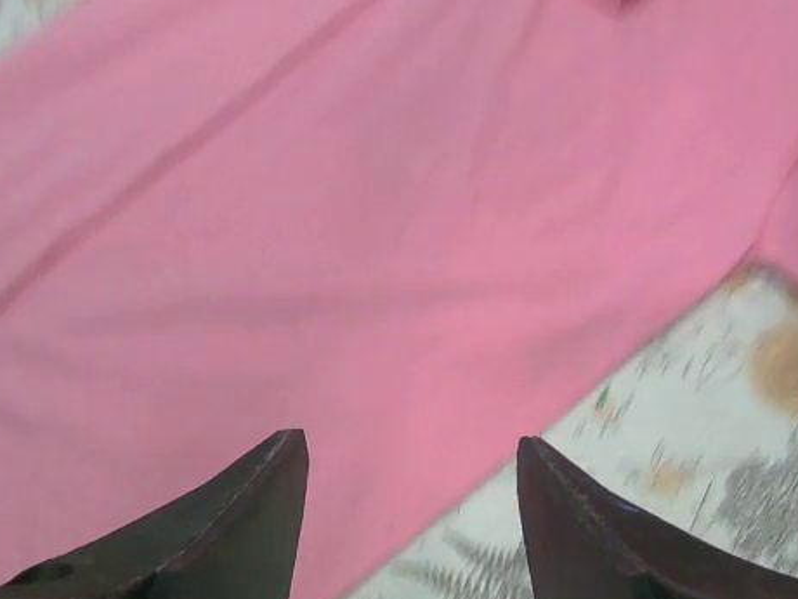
Along the tool's pointing axis, how far past the tip is the pink cloth near (372,197)?
Close to 20.0 centimeters.
Quick one: is the pink cloth near (372,197) leftward of the tool tip? Reply YES or NO.
YES
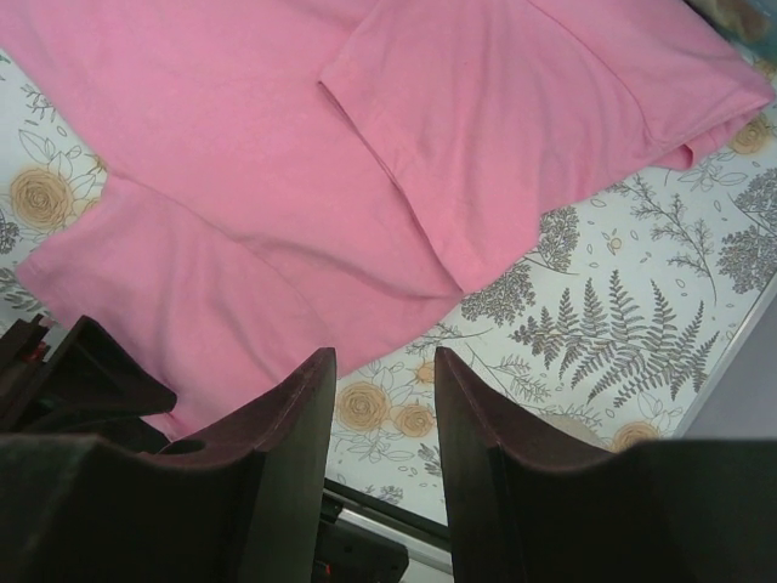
Along the tool's pointing axis, how far past the tip is the pink cloth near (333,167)?
Close to 18.9 centimeters.
Quick one: is the pink cloth leftward of the tool tip? Reply YES or NO.
YES
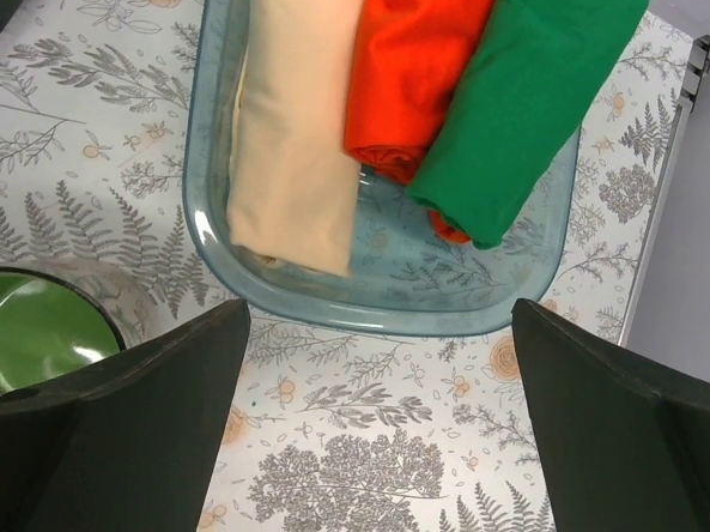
Along the tool's pointing axis, how far past the tip is the cloth near (568,13)?
Close to 21.4 centimeters.
Quick one: is the cloth near (568,13) leftward of the tool tip? Reply YES or NO.
NO
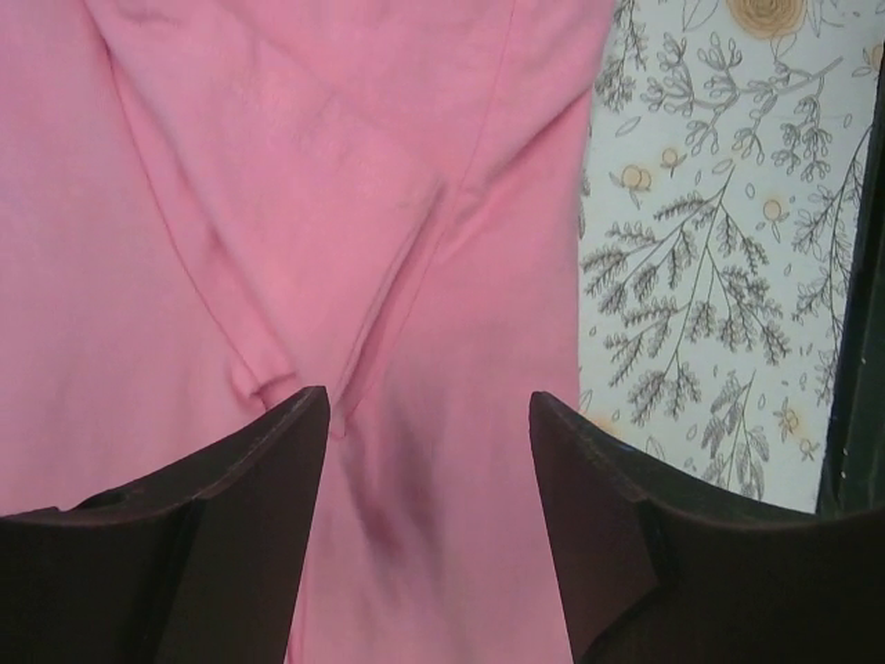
Along the tool's pointing axis, how far past the tip is the pink cloth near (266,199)?
Close to 7.7 centimeters.
Quick one: is the pink cloth leftward of the tool tip? Reply YES or NO.
YES
